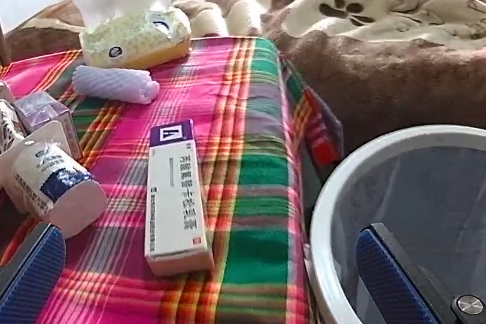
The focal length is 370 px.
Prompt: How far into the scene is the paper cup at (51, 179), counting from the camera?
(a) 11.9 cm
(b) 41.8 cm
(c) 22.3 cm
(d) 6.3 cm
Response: c

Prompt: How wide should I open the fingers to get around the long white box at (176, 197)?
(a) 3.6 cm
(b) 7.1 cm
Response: a

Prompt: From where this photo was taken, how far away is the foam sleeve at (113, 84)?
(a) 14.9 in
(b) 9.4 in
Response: a

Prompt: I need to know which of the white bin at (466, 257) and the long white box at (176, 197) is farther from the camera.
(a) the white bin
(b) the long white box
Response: a

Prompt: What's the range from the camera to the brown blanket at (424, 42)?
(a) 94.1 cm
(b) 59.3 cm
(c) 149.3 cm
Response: b

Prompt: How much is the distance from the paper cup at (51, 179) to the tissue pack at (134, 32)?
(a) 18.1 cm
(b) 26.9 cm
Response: b

